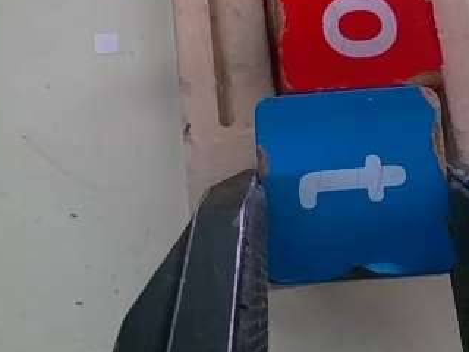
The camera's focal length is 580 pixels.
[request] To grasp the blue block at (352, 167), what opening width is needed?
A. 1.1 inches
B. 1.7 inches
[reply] A
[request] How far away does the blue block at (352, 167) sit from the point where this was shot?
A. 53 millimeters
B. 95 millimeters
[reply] B
